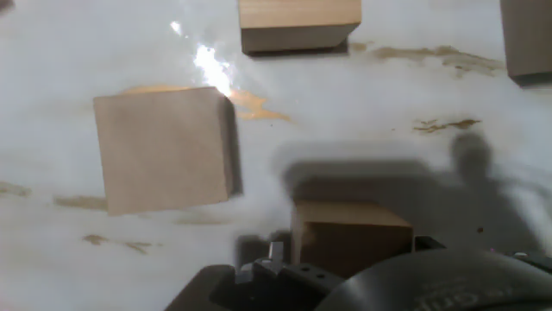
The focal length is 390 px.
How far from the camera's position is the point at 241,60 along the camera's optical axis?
0.244 meters

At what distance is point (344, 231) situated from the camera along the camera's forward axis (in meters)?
0.171

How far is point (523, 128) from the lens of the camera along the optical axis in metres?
0.263

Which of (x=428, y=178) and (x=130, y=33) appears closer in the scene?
(x=130, y=33)

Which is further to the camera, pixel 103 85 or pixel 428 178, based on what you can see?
pixel 428 178

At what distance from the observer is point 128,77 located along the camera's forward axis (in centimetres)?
23.8

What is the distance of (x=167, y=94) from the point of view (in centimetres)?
18.3

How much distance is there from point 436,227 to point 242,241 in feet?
0.426

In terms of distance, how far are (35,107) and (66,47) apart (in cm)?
4.0

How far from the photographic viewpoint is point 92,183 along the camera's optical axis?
0.788 ft

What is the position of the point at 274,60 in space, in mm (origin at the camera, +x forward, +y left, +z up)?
(246, 4, 61)

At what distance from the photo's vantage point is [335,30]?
0.679 ft

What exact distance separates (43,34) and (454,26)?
10.03 inches

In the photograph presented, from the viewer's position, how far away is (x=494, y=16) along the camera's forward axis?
0.256 meters

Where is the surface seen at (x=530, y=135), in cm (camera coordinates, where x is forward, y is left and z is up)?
(26.4, -16.8, 1.5)

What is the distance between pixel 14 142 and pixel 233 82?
0.445 ft

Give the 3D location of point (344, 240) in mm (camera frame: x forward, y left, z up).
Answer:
(172, -28, -37)

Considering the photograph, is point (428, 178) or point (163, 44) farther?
point (428, 178)

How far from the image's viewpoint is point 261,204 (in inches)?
9.86

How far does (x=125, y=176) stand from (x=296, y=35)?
11.4 cm
